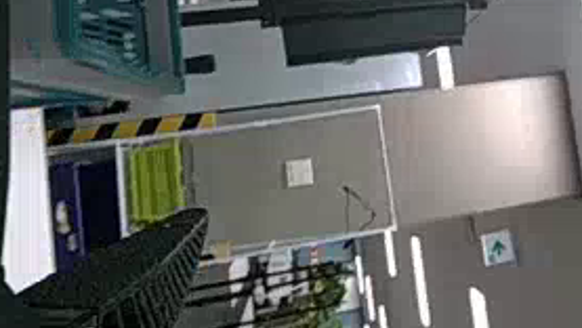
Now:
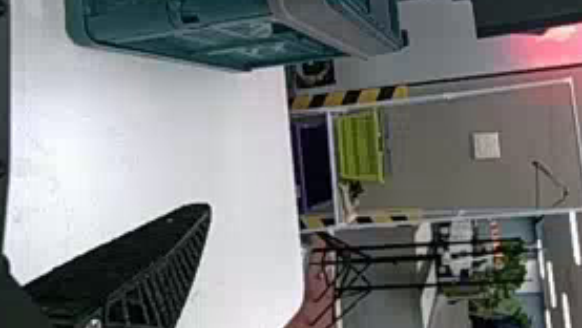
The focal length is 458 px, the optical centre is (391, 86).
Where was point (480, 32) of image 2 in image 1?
[291, 60]
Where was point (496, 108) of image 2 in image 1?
[309, 135]
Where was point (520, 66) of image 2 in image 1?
[338, 91]
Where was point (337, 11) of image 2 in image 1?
[85, 67]
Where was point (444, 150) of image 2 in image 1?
[255, 180]
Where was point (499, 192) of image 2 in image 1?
[311, 219]
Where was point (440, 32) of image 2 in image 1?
[252, 58]
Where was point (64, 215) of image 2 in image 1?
out of view
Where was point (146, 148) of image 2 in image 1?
out of view
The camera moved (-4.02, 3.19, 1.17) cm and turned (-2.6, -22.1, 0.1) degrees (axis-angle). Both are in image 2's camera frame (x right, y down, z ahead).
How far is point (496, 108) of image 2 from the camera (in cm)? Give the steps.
Match in image 1: (309, 135)
Lens distortion: small
Corrected for the turn = (309, 135) rotated by (2.6, 22.1, -0.1) degrees = (488, 114)
Disparity in x = 488 - 496 = -8 px, too small to triangulate
Depth by eye ~ 231.1 cm
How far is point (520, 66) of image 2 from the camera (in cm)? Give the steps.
Match in image 1: (338, 91)
Lens distortion: small
Corrected for the turn = (338, 91) rotated by (2.6, 22.1, -0.1) degrees = (518, 70)
Disparity in y = 70 - 66 = 4 px, too small to triangulate
Depth by eye ~ 235.9 cm
